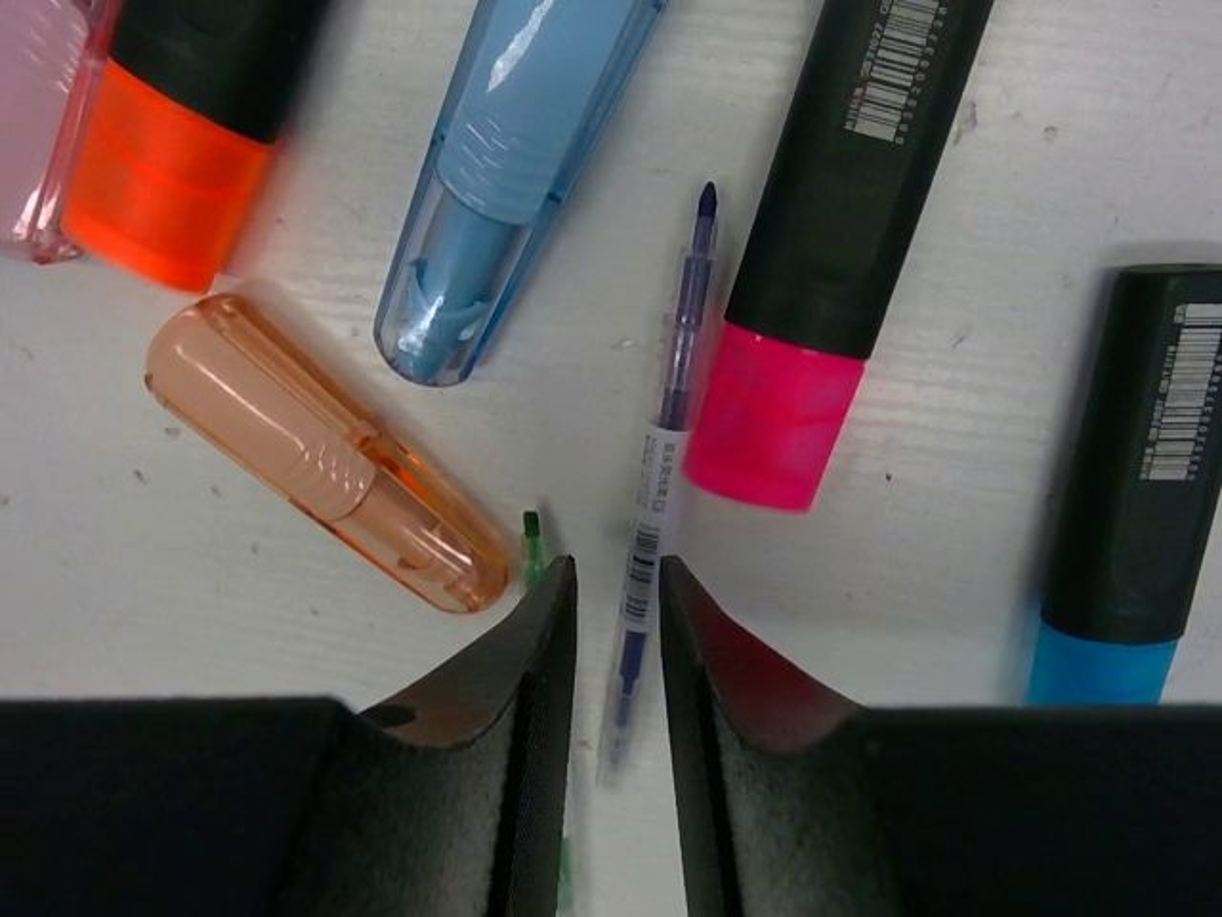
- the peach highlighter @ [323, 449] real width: 25 millimetres
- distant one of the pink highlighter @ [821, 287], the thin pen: the thin pen
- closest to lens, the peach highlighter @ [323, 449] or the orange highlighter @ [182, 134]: the orange highlighter
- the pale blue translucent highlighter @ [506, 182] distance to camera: 125 millimetres
